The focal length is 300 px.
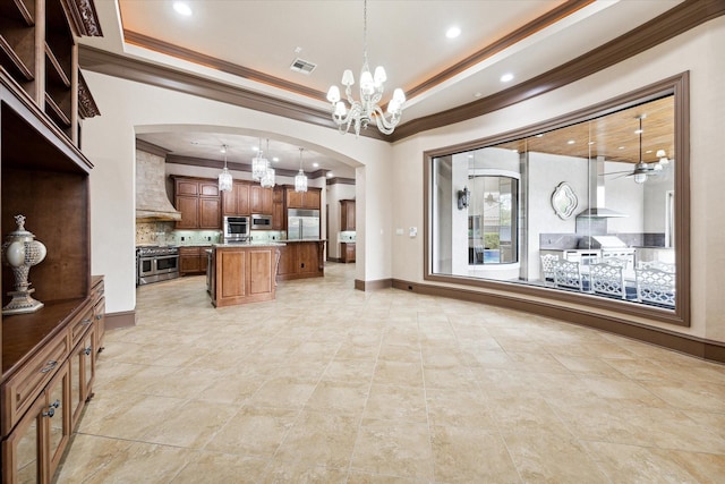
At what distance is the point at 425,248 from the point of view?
5.62 m

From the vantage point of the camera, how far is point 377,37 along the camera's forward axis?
11.8 feet

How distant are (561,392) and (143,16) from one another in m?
5.36

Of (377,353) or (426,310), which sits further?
(426,310)

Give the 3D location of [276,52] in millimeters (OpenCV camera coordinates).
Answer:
(-1126, -2490, 3887)

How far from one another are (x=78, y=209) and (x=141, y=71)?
271cm

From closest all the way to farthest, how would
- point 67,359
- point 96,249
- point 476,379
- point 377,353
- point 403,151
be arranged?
point 67,359 < point 476,379 < point 377,353 < point 96,249 < point 403,151

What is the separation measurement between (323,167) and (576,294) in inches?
319

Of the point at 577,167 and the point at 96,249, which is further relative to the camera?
the point at 577,167

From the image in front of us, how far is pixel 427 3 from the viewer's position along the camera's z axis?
3037 mm

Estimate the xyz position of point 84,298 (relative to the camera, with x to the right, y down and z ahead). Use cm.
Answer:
(-184, 37, 195)

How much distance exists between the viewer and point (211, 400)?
6.88ft

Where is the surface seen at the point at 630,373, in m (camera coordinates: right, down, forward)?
(2.26, 1.11, 2.49)

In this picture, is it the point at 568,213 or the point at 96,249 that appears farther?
the point at 568,213

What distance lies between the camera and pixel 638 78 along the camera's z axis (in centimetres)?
319

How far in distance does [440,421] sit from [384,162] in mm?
5179

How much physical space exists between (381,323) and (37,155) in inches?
134

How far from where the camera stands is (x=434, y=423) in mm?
1848

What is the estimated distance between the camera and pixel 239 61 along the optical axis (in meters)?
4.12

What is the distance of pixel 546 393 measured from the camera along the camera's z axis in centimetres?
217

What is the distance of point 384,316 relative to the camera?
165 inches

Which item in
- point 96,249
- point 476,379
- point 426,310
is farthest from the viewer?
point 426,310

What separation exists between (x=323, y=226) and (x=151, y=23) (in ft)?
24.1
